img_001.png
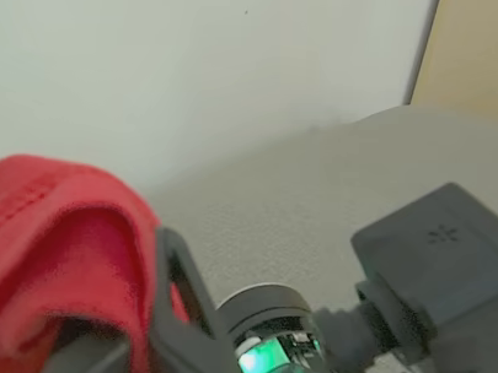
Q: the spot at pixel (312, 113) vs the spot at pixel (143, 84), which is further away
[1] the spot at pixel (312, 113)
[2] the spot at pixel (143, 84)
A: 1
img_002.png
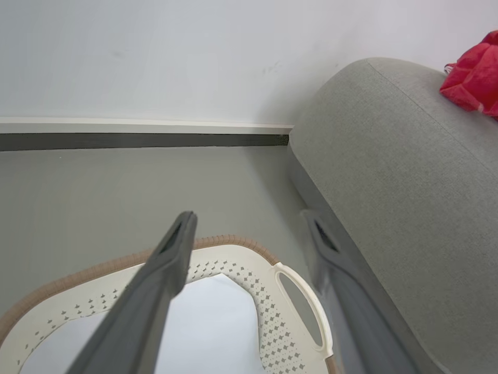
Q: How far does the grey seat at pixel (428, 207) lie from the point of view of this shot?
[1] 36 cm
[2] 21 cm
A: 1
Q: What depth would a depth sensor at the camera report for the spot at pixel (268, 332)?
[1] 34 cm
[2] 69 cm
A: 1
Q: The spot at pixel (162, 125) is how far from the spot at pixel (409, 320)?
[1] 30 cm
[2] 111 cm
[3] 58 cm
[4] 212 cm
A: 3
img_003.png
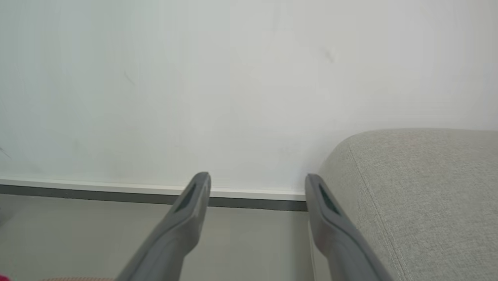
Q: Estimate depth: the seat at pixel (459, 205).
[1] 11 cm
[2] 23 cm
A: 2
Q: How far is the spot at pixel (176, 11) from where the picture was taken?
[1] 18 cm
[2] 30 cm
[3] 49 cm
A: 3
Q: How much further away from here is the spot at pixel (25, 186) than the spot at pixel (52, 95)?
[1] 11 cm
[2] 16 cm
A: 2
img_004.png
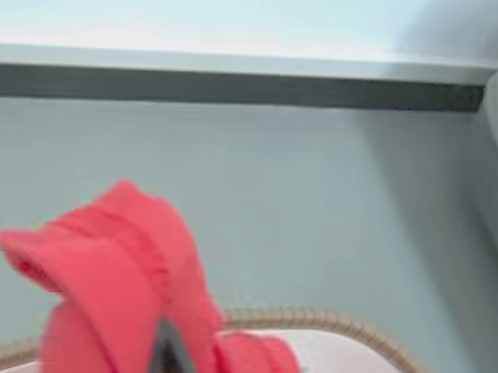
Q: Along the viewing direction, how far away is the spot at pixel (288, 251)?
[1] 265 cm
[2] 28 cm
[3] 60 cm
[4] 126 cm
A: 3
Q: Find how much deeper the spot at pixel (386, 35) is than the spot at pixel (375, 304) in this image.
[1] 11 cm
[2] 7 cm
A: 1
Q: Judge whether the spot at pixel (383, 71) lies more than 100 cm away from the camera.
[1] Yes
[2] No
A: 2
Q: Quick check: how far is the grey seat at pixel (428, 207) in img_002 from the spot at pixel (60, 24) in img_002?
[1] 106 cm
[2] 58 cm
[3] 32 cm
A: 2
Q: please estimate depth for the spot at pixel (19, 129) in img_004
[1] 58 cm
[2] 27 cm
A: 1
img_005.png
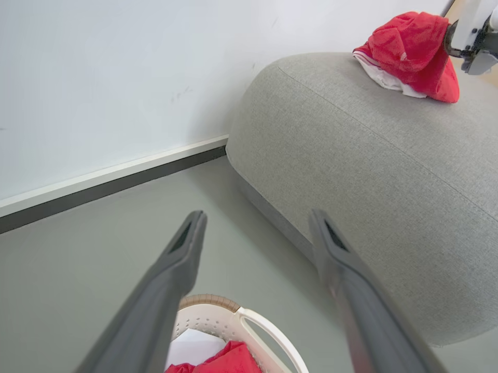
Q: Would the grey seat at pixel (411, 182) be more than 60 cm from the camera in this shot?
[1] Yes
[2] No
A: 2
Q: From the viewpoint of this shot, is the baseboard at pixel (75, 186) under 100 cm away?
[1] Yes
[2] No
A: 1
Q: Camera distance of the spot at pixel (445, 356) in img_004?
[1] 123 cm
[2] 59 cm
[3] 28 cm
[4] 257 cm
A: 2
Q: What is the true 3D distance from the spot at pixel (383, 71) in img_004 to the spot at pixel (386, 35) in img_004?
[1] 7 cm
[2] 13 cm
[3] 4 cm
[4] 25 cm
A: 3
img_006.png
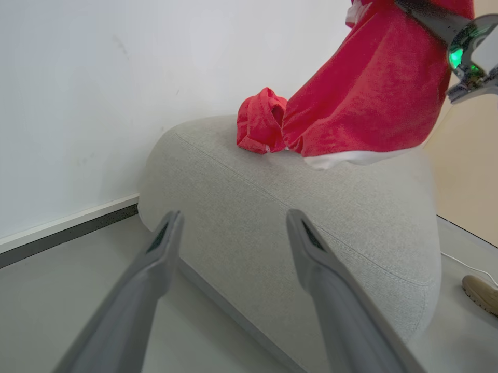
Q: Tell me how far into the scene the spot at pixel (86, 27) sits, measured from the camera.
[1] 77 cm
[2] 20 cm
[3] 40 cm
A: 3
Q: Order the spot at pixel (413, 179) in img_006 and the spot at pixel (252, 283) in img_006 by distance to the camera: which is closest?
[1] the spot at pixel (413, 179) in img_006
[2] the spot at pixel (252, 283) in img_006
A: 2
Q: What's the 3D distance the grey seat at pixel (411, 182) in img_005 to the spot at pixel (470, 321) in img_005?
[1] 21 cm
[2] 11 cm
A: 1
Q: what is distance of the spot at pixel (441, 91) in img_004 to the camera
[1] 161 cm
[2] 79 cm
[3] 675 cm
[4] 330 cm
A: 2
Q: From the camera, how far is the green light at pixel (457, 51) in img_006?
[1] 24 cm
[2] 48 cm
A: 1
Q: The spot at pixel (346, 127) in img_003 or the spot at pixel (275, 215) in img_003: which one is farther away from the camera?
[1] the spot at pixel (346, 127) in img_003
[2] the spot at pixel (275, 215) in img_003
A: 2
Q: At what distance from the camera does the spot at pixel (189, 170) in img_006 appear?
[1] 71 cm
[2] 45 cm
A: 2
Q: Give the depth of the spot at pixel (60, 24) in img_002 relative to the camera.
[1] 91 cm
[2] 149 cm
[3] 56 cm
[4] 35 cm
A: 4
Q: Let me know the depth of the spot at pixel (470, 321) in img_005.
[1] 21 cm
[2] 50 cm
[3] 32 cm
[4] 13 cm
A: 3
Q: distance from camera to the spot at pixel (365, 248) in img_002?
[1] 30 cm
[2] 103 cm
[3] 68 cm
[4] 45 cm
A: 4
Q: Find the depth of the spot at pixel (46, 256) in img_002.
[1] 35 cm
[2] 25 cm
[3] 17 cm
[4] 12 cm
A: 1
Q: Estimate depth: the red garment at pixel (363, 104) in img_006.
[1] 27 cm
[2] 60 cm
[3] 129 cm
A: 1
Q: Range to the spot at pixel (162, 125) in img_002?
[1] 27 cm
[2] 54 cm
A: 2
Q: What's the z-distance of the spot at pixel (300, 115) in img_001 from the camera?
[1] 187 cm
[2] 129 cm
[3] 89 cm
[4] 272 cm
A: 2
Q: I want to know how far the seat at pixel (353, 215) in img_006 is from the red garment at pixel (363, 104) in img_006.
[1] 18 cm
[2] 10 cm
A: 1
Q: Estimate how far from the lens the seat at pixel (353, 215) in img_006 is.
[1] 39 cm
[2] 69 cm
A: 1
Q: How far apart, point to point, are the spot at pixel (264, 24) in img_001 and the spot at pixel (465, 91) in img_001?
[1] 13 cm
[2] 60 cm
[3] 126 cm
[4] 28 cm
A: 2
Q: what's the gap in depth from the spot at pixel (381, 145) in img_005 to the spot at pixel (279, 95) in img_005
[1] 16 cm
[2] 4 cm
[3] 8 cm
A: 3
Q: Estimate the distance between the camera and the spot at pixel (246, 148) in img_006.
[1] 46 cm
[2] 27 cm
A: 1
